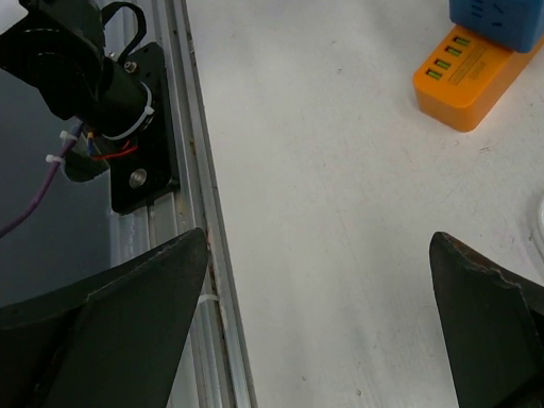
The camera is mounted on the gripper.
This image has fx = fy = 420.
Q1. What's the remaining forward stroke to the blue cube? A rough figure will do.
A1. 0.14 m

Q2. Could you tell me how far to the left or right the blue cube is from the fingers? A rough figure will do.
A2. right: 0.10 m

